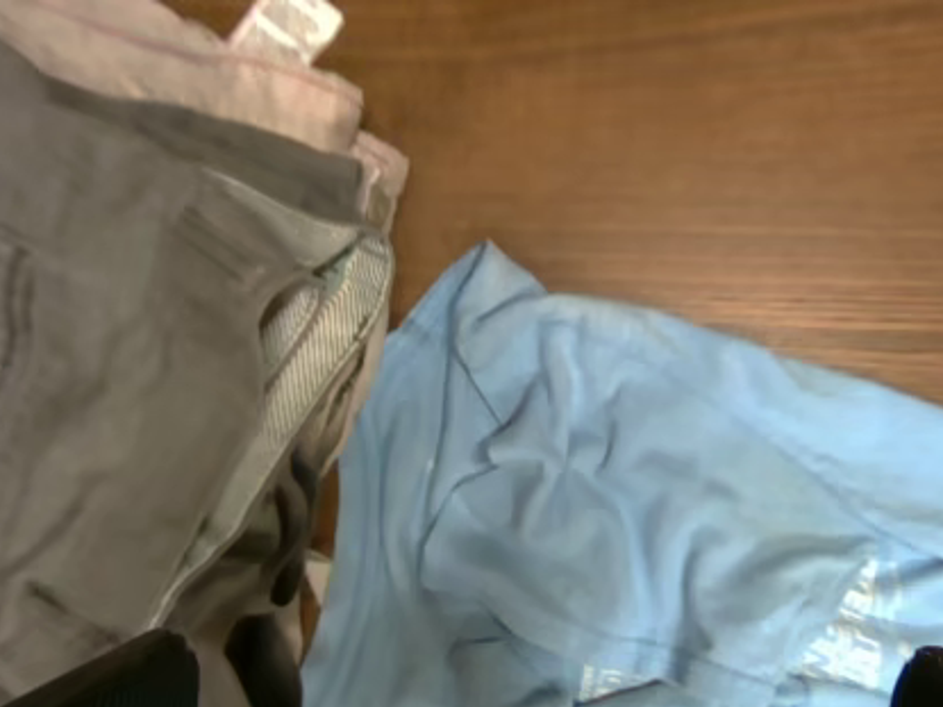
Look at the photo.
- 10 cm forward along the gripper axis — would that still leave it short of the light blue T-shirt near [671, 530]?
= yes
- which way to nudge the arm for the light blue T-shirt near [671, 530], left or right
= right
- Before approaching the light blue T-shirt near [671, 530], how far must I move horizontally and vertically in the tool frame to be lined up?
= right by 5.5 cm, down by 12.2 cm
